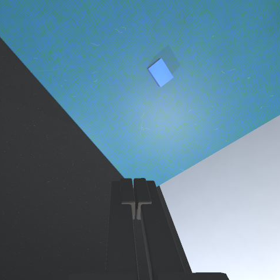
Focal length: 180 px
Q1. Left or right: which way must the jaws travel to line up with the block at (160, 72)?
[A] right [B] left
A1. A

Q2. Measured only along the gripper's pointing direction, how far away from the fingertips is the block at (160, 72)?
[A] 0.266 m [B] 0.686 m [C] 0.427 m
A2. A

